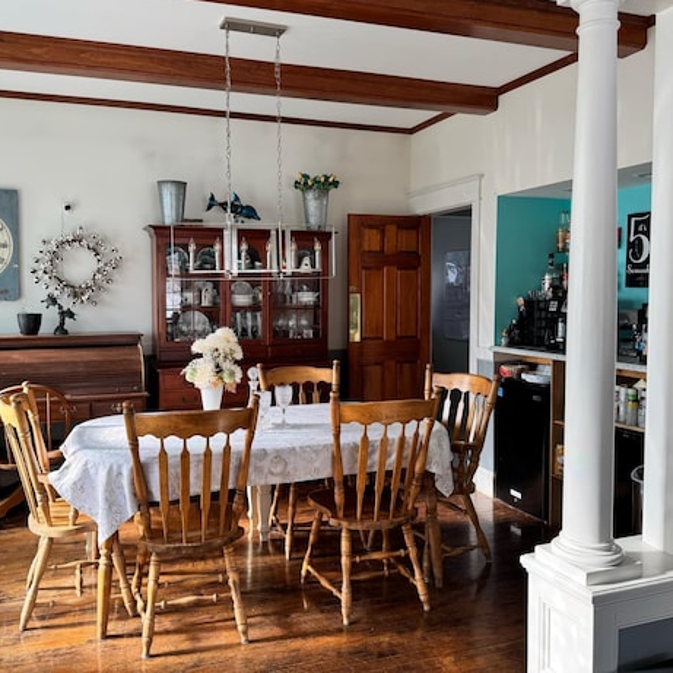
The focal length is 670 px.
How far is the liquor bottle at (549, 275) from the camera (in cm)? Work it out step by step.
Opposite edges: (553, 253), (543, 294)
True span ≈ 28.4 cm
Span in pixels = √((553 - 543)² + (294 - 253)²) = 42 px
Depth = focal length × true span / span in pixels = 670 × 28.4 / 42 = 453.0 cm
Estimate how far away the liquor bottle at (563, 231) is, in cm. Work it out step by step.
Opposite edges: (564, 210), (561, 252)
True span ≈ 29.2 cm
Span in pixels = √((564 - 561)² + (252 - 210)²) = 42 px
Depth = focal length × true span / span in pixels = 670 × 29.2 / 42 = 465.8 cm
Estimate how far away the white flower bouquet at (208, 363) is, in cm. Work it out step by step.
Opposite edges: (224, 326), (225, 390)
True span ≈ 30.8 cm
Span in pixels = √((225 - 224)² + (390 - 326)²) = 64 px
Depth = focal length × true span / span in pixels = 670 × 30.8 / 64 = 322.4 cm
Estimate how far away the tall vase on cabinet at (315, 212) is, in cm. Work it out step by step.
Opposite edges: (315, 189), (315, 230)
True span ≈ 31.5 cm
Span in pixels = 230 - 189 = 41 px
Depth = focal length × true span / span in pixels = 670 × 31.5 / 41 = 514.8 cm
